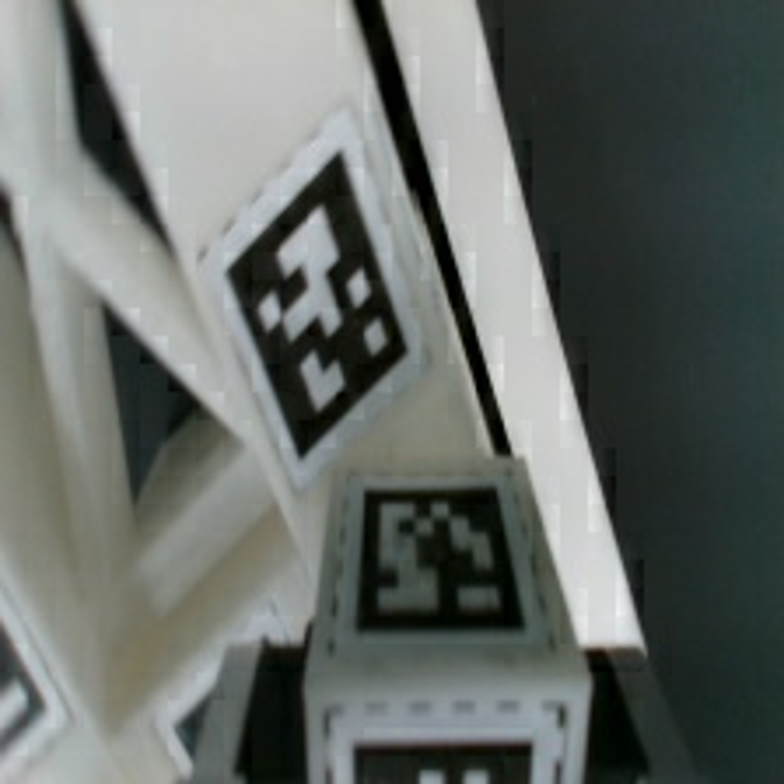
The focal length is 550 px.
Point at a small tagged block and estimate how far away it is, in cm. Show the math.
Position in the image: (421, 705)
Edges: (316, 621), (568, 621)
Span in pixels = 568 − 316 = 252 px
Physical span ≈ 2.9 cm
Distance from the camera = focal length × physical span / span in pixels = 550 × 2.9 / 252 = 6.3 cm
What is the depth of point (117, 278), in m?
0.09
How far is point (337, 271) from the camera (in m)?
0.08
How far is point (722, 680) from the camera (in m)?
0.23
